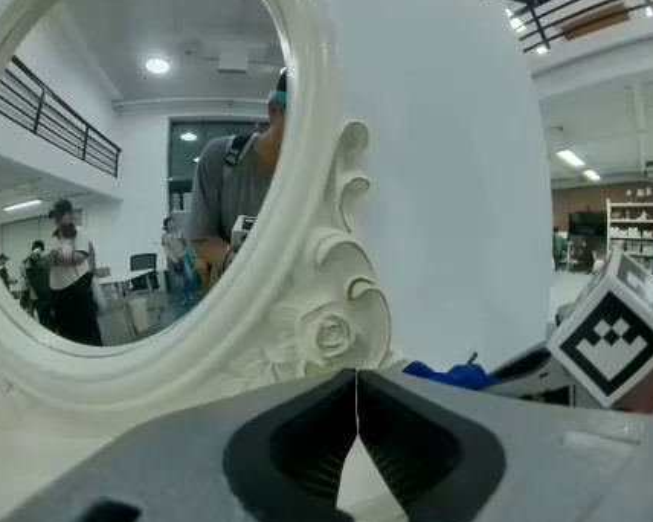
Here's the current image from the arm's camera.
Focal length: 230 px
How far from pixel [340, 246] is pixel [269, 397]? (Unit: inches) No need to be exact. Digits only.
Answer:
7
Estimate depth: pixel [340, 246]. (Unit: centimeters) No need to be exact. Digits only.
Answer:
25
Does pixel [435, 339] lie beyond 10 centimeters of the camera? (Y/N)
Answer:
Y.
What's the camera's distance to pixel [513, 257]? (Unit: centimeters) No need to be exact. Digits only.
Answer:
45
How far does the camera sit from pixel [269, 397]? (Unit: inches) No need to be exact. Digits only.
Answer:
3
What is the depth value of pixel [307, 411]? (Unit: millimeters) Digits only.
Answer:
70
